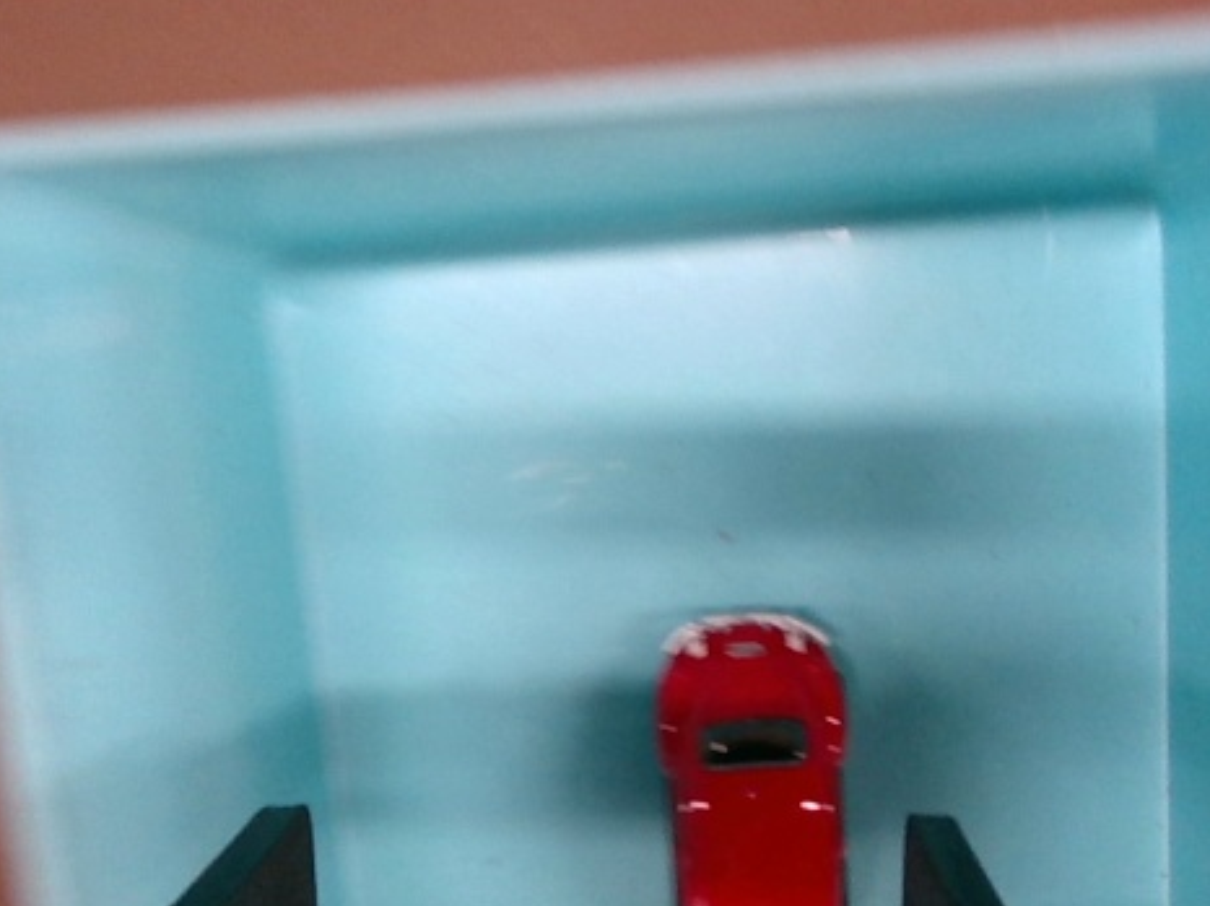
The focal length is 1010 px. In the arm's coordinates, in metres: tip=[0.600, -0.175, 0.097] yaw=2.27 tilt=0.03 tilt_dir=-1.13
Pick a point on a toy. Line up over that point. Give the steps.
Toy: pixel (749, 689)
Spot straight below the gripper: (650, 668)
Gap right in the image ≈ 0.025 m
Gap up in the image ≈ 0.003 m
Image right, in the arm's axes = (cos(yaw), sin(yaw)) = (cos(2.27), sin(2.27)) = (-0.644, 0.765)
Image up, in the arm's axes = (-sin(yaw), cos(yaw)) = (-0.765, -0.644)
Move = gap right × image right + gap up × image up = 0.025 × (-0.644, 0.765) + 0.003 × (-0.765, -0.644) = (-0.018, 0.017) m
New position = tip + move = (0.600, -0.175) + (-0.018, 0.017) = (0.582, -0.158) m
Length of the move = √((-0.018)² + 0.017²) = 0.025 m
Lined up to begin with (within 0.02 m)? 0.025 ≥ 0.02, so no
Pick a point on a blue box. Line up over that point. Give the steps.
Blue box: pixel (1060, 364)
Spot straight below the gripper: (650, 668)
Gap right in the image ≈ 0.101 m
Gap up in the image ≈ 0.076 m
Image right, in the arm's axes = (cos(yaw), sin(yaw)) = (cos(2.27), sin(2.27)) = (-0.644, 0.765)
Image up, in the arm's axes = (-sin(yaw), cos(yaw)) = (-0.765, -0.644)
Move = gap right × image right + gap up × image up = 0.101 × (-0.644, 0.765) + 0.076 × (-0.765, -0.644) = (-0.123, 0.028) m
New position = tip + move = (0.600, -0.175) + (-0.123, 0.028) = (0.477, -0.147) m
Length of the move = √((-0.123)² + 0.028²) = 0.126 m
Lined up to begin with (within 0.02 m)? 0.126 ≥ 0.02, so no
